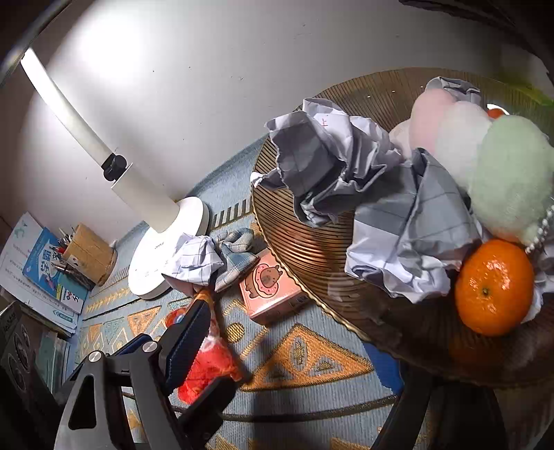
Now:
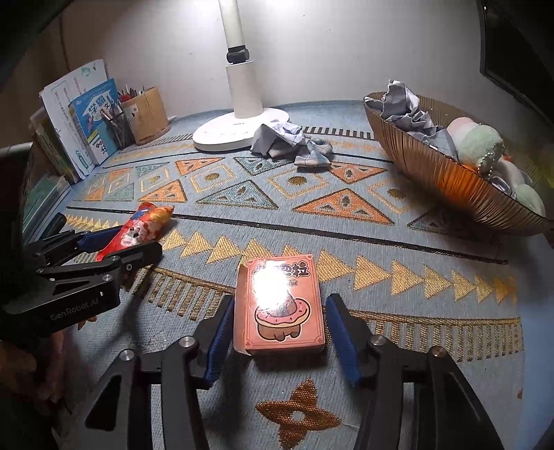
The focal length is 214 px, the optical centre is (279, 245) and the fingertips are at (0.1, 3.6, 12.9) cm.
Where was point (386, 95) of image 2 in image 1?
[280, 158]
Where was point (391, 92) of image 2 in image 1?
[285, 149]
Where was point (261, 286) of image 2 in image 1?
out of view
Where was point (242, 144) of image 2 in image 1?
[167, 285]
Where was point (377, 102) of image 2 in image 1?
[272, 176]
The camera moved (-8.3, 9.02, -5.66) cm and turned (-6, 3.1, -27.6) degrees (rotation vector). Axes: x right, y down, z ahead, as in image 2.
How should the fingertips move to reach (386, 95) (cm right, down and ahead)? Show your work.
In image 1: (280, 158)
Lens distortion: too large to triangulate
Depth by eye ≈ 14.2 cm
Right of the camera ≈ 9.9 cm
Down from the camera ≈ -13.8 cm
From the fingertips = (right, down, depth) − fingertips = (9.9, -13.8, 14.2) − (0.1, 3.6, 12.9) = (9.8, -17.4, 1.3) cm
Between the fingers? no
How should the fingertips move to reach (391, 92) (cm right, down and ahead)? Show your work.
In image 1: (285, 149)
Lens distortion: too large to triangulate
Depth by eye ≈ 13.6 cm
Right of the camera ≈ 10.1 cm
Down from the camera ≈ -13.8 cm
From the fingertips = (right, down, depth) − fingertips = (10.1, -13.8, 13.6) − (0.1, 3.6, 12.9) = (10.0, -17.4, 0.7) cm
Between the fingers? no
